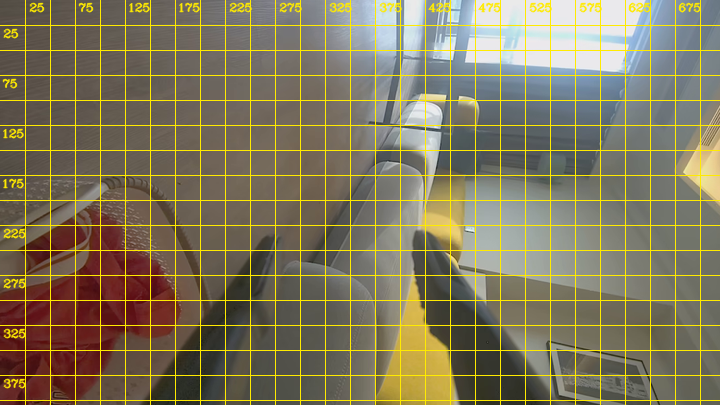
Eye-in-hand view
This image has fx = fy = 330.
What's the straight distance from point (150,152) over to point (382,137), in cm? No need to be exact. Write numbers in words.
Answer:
one hundred sixty-six centimetres
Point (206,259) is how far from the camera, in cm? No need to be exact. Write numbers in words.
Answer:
sixty-six centimetres
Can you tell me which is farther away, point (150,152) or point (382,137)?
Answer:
point (382,137)
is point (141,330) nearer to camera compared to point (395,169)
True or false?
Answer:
true
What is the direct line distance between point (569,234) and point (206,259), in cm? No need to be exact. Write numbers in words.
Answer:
three hundred five centimetres
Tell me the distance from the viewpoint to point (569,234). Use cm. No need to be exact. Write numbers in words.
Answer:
two hundred eighty-two centimetres
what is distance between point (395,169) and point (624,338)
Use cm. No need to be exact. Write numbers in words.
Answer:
two hundred twenty-two centimetres
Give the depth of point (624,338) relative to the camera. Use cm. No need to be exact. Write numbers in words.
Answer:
two hundred thirty-five centimetres
